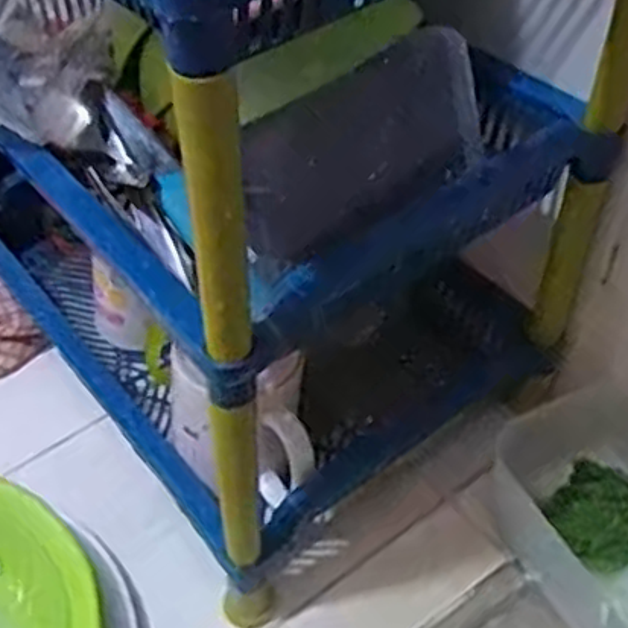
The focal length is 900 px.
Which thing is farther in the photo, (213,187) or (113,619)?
(113,619)

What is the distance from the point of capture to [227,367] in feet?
1.262

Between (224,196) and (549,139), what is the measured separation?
220 mm

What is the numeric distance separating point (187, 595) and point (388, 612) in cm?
12.4

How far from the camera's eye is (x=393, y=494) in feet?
2.047

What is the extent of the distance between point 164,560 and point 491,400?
9.67 inches

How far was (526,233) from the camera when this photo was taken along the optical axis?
592 mm

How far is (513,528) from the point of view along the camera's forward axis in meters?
0.596

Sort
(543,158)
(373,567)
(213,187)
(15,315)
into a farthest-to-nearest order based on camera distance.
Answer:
(15,315) → (373,567) → (543,158) → (213,187)

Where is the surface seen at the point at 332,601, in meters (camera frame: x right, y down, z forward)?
(0.010, 0.177, 0.574)

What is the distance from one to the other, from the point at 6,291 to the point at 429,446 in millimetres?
332

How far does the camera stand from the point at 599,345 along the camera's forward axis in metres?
0.604

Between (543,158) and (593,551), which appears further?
(593,551)

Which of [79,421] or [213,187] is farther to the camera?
[79,421]

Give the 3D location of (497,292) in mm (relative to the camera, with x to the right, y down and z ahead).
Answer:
(121, -15, 611)

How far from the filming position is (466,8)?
1.710 ft

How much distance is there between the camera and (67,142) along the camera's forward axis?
489 millimetres

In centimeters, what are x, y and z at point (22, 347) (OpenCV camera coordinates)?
(-22.8, 2.6, 68.9)

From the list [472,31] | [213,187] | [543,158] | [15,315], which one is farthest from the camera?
[15,315]

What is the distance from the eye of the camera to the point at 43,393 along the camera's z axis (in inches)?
26.38

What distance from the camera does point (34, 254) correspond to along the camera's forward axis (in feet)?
2.409

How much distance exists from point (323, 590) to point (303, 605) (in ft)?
0.055

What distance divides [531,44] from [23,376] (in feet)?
1.431
